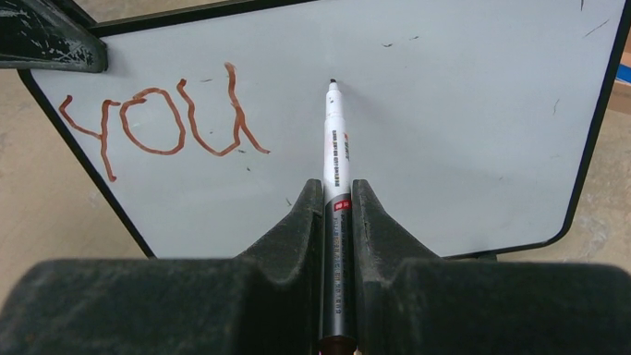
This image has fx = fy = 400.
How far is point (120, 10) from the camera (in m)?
0.426
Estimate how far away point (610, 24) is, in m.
0.195
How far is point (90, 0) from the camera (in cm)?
43.4
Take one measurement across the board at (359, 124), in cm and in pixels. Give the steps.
Actual size ≈ 29.6 cm
Edges: (85, 166), (610, 87)
Size in pixels = √((610 − 85)² + (166 − 87)²) = 531 px
